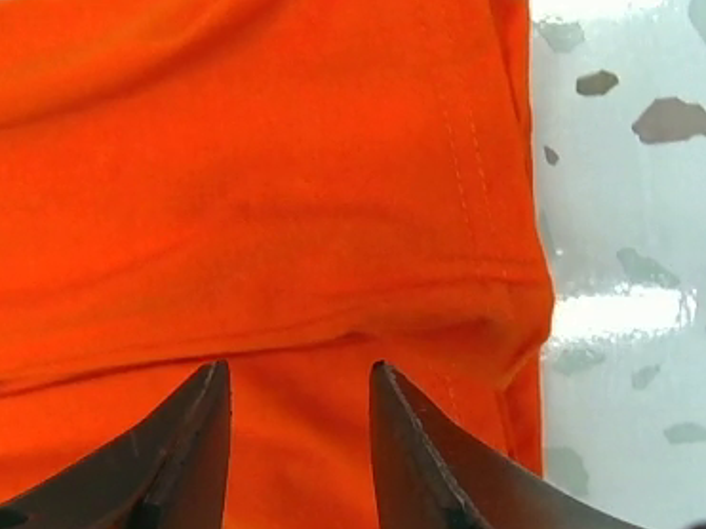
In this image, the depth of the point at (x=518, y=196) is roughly 19.9 cm.
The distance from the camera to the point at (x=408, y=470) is 9.5 cm.
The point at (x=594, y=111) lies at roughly 20.3 cm from the camera.
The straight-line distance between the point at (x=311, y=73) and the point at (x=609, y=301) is 10.3 cm.
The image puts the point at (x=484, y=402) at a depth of 21.3 cm.
